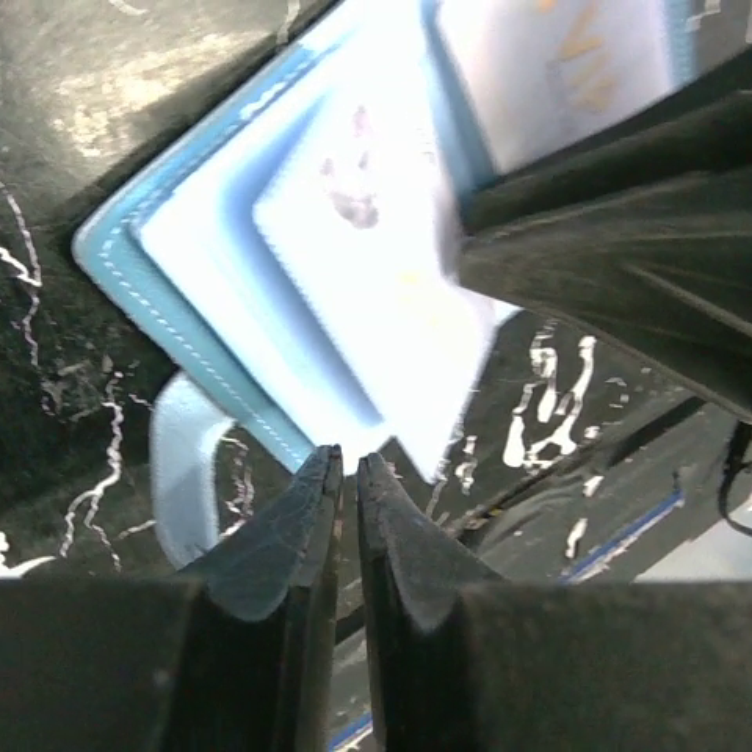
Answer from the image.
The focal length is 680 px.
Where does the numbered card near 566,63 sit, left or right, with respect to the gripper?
Right.
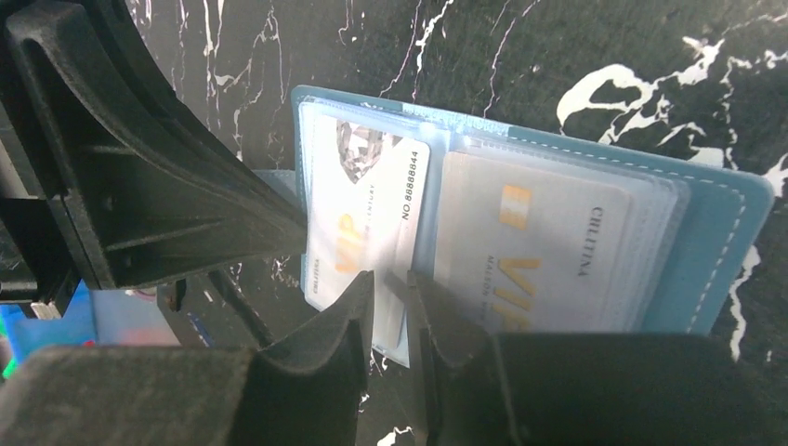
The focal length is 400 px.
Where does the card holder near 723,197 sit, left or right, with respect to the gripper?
Right.
